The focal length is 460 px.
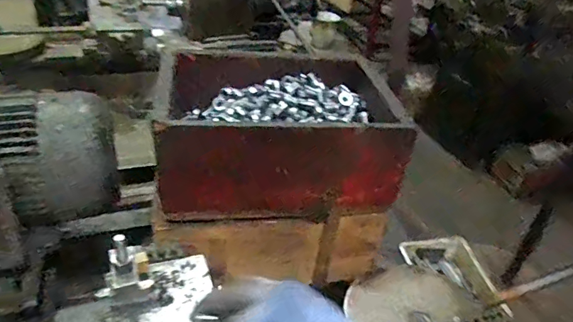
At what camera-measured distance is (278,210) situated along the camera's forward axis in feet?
2.169

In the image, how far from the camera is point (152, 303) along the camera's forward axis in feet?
1.629

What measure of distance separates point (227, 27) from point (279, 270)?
2.655 feet

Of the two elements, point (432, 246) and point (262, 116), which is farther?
point (432, 246)

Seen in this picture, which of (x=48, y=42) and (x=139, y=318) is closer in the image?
(x=139, y=318)

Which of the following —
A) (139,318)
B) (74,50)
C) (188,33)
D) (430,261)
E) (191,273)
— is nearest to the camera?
(139,318)

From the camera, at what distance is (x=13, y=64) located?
4.001 feet

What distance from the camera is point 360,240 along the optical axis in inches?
29.12

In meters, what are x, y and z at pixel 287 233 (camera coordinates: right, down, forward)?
(0.001, 0.109, 0.691)

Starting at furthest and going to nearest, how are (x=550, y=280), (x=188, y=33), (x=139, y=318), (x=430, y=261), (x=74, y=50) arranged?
1. (x=188, y=33)
2. (x=74, y=50)
3. (x=430, y=261)
4. (x=550, y=280)
5. (x=139, y=318)

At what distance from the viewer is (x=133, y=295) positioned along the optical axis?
0.497m

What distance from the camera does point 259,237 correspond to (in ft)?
2.223

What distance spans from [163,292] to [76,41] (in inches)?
38.20

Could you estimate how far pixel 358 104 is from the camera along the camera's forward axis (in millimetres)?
758

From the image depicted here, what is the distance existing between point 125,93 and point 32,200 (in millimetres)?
792

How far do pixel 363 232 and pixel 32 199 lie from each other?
484 millimetres

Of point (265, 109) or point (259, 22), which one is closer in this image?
point (265, 109)

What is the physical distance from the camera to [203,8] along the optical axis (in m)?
1.286

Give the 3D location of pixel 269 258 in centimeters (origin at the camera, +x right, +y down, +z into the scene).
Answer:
(-2.7, 15.4, 72.3)

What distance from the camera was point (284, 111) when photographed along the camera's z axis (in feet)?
2.297

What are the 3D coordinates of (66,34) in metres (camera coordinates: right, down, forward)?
(-0.605, -0.348, 1.251)

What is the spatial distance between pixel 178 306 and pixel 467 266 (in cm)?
55.8

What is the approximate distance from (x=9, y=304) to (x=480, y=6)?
2.686 metres
